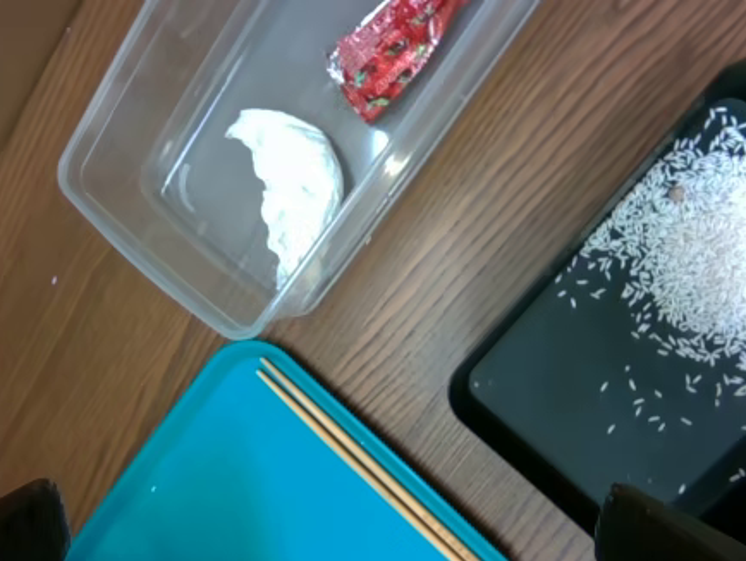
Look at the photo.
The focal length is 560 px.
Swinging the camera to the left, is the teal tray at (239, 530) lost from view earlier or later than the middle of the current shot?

later

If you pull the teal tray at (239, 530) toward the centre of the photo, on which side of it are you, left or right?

right

